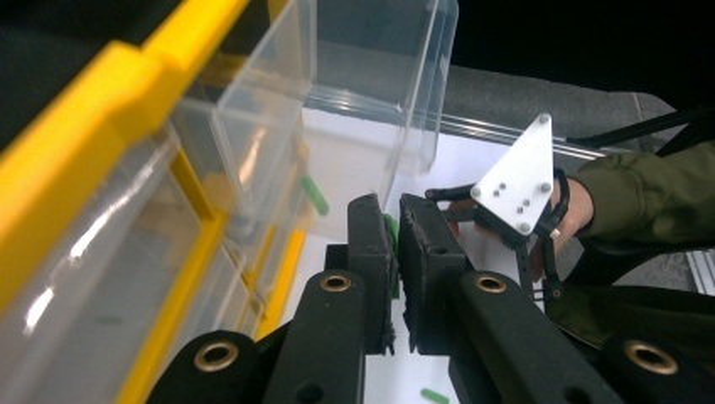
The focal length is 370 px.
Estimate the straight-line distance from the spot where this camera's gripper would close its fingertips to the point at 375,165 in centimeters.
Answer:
3.1

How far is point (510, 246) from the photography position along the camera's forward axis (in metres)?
0.32

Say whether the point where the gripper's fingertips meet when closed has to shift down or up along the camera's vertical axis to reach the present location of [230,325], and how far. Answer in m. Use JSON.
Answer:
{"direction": "down", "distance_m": 0.076}

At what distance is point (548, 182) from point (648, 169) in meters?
0.18

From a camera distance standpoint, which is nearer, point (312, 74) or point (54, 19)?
point (54, 19)

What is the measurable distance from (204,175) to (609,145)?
1602mm

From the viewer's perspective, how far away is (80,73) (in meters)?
0.10

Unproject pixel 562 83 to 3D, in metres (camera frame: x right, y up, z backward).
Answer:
(0.789, 0.460, -1.403)

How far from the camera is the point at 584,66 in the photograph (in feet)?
4.33

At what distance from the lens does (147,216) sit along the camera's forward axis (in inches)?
5.49

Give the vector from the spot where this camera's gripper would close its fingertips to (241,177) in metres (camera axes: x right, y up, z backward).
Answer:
(-0.059, 0.018, -0.043)

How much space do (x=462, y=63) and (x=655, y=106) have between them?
843 mm

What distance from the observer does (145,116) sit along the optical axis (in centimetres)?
10.7

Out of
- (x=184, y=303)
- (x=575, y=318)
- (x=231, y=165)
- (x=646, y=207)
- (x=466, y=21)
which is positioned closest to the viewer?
(x=231, y=165)

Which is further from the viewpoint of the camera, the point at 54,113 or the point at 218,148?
the point at 218,148

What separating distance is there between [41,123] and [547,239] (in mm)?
323

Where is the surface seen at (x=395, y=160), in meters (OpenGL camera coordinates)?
(0.012, 0.013, -0.115)

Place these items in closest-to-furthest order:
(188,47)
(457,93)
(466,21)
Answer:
(188,47) < (466,21) < (457,93)

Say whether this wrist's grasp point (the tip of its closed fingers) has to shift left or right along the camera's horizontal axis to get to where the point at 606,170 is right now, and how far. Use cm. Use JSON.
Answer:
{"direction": "right", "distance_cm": 25.2}

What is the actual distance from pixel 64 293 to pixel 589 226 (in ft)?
1.38

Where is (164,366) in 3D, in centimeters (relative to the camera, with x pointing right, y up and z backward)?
(-8.8, -7.5, -16.6)

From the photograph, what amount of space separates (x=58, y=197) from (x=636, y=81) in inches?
66.98

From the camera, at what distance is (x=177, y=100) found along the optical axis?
12.2 cm

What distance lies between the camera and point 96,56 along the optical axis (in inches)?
4.15

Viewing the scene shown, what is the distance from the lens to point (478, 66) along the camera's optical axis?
1413mm

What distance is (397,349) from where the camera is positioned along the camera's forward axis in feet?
1.21

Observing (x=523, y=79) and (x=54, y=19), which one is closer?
(x=54, y=19)
